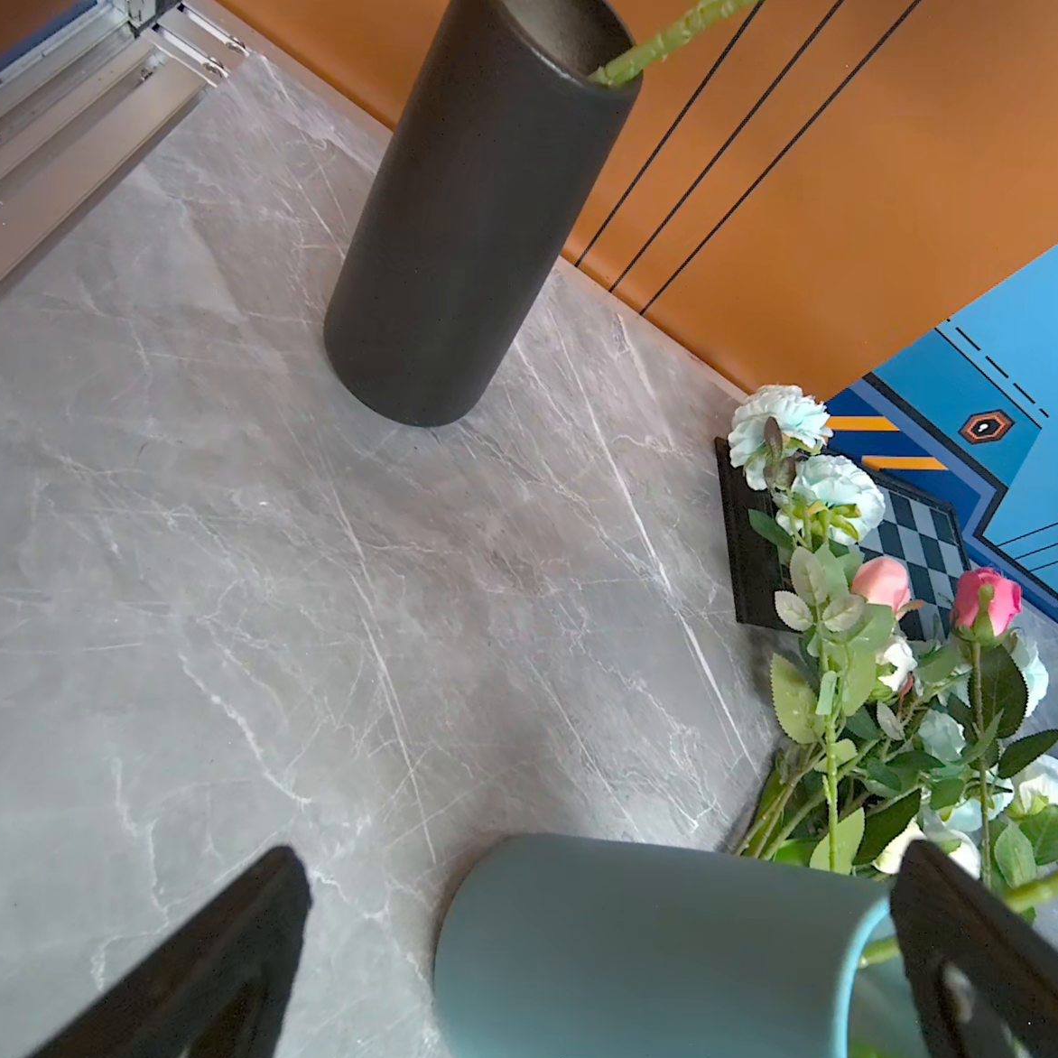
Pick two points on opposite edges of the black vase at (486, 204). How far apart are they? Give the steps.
True span ≈ 8.4 cm
Edges: (383, 159), (564, 239)
Apparent span = √((564 − 383)² + (239 − 159)²) = 198 px
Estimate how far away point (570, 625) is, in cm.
38.5
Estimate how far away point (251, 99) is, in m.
0.391
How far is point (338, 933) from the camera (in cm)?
26.6
